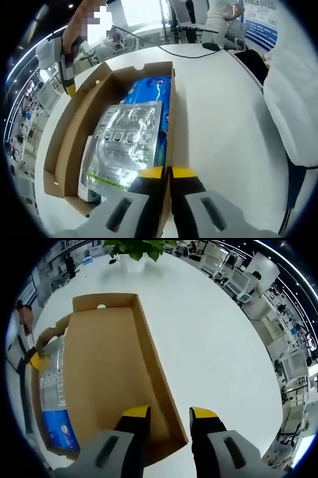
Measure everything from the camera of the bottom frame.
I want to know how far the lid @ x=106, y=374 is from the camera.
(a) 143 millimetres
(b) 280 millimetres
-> a
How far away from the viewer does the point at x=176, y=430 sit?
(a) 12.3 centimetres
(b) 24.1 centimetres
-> a
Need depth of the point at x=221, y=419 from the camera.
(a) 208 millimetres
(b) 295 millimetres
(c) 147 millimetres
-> a
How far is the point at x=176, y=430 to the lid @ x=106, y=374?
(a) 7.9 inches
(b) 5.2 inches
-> b
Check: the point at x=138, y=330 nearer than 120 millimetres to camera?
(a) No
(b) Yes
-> a
